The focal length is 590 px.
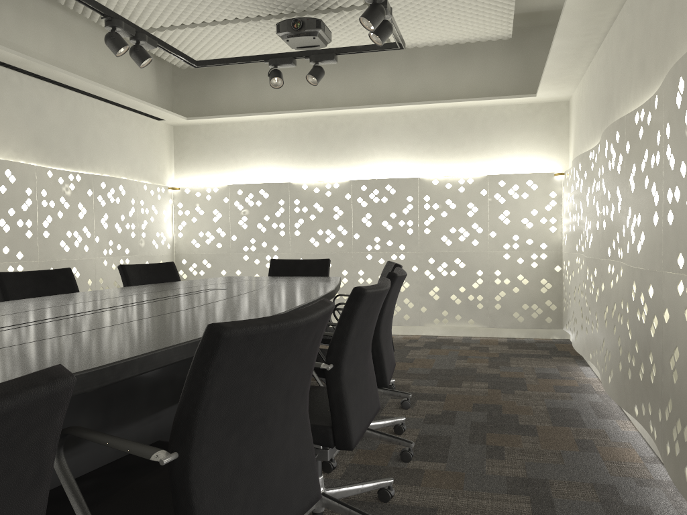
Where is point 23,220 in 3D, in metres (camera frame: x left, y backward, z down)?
(2.12, -3.94, -0.24)

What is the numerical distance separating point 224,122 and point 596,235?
12.2ft

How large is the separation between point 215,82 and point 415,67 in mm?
1952

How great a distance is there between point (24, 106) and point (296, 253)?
2468 millimetres

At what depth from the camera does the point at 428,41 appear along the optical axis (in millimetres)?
4896

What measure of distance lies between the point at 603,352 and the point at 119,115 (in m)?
4.16

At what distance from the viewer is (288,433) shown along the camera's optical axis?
1194 millimetres

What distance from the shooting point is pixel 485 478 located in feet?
7.15

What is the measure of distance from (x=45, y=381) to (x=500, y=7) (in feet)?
14.1

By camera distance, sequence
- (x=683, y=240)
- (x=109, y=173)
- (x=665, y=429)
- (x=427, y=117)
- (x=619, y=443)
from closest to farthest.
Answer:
(x=683, y=240) < (x=665, y=429) < (x=619, y=443) < (x=109, y=173) < (x=427, y=117)

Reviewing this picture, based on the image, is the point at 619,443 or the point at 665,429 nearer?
the point at 665,429

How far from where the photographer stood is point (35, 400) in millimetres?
573

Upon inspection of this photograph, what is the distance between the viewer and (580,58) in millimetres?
3823

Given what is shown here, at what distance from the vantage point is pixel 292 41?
13.6 ft

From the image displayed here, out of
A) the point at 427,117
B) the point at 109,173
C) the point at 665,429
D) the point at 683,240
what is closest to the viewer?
the point at 683,240

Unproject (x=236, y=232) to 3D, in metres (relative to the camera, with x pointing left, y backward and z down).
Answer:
(1.01, -5.63, -0.24)

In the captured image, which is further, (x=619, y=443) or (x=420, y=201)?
(x=420, y=201)

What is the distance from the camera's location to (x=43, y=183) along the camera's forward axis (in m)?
4.12

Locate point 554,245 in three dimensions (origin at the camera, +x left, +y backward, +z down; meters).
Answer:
(-1.76, -4.95, -0.10)

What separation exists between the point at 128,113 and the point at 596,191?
3.87m

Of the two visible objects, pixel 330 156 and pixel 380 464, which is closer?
pixel 380 464

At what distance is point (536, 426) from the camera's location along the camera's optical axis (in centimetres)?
276

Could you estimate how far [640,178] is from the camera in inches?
92.5
